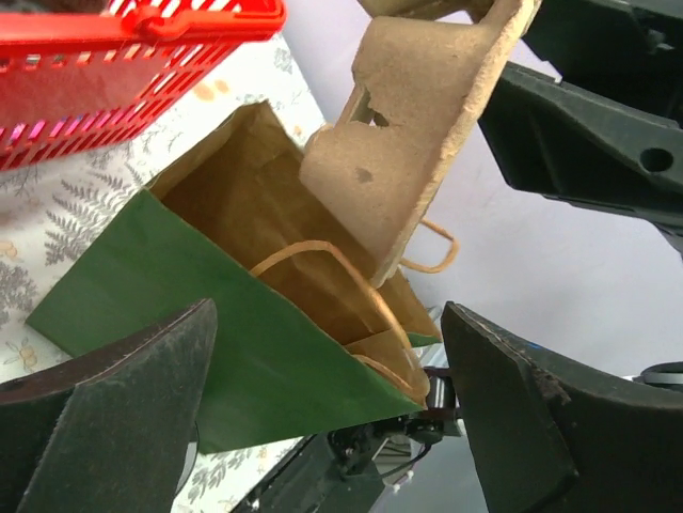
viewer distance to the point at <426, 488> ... 25.2 inches.
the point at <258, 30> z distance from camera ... 12.8 inches.
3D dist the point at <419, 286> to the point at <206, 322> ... 28.6 inches.
